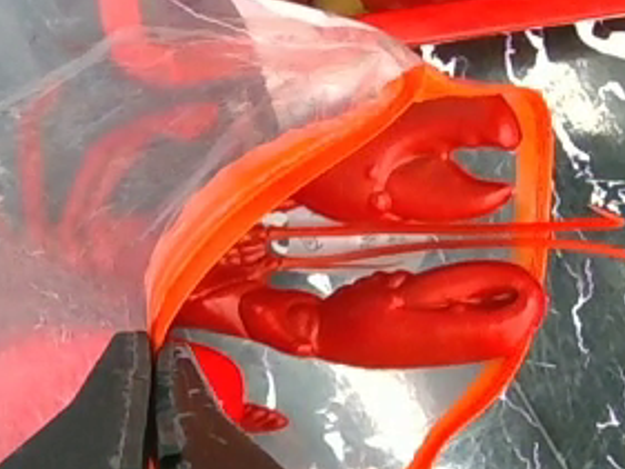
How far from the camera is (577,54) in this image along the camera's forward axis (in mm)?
421

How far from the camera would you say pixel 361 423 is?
0.406 metres

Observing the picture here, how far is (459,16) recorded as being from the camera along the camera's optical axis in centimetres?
32.7

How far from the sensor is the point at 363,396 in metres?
0.406

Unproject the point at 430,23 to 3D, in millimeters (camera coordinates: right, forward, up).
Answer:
(41, 324, 76)

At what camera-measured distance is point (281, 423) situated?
39.7cm

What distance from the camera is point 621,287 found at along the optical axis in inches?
16.87

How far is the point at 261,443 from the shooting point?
15.62 inches

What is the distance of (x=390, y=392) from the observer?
408 millimetres

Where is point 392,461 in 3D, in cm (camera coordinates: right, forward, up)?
(3.6, 40.9, -10.5)

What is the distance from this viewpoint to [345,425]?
0.405 metres
